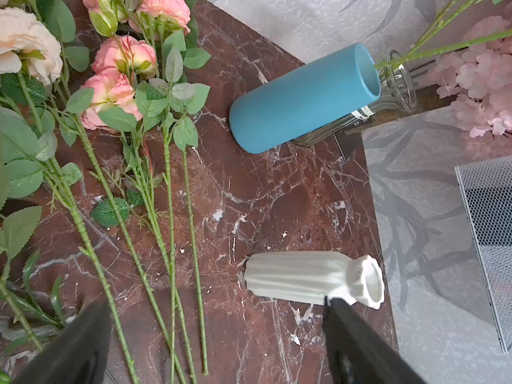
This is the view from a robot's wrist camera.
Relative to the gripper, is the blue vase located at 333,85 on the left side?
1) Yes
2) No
2) No
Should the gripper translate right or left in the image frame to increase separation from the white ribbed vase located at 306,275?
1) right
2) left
2) left
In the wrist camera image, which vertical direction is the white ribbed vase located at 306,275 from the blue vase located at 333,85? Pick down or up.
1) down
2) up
1) down
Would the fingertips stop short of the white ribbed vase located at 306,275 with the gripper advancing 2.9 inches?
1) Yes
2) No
1) Yes
